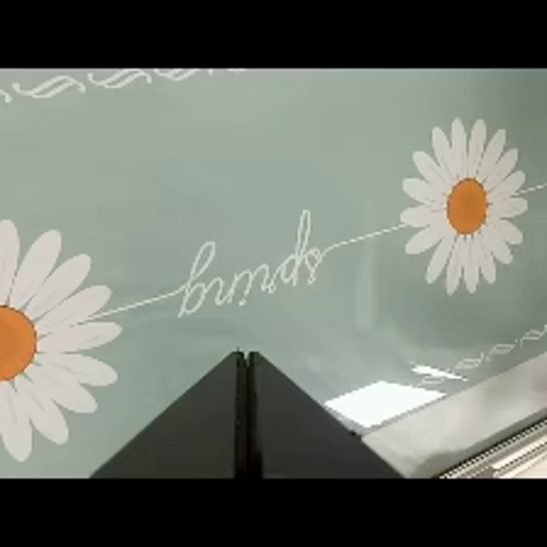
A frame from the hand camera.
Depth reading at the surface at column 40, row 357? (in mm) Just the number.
294

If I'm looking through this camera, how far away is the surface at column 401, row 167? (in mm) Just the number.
382

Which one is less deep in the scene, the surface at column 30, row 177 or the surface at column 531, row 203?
surface at column 30, row 177

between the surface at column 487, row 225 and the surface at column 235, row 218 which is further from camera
surface at column 487, row 225

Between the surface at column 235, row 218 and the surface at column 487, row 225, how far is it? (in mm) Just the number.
199

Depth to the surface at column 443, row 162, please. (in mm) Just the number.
397

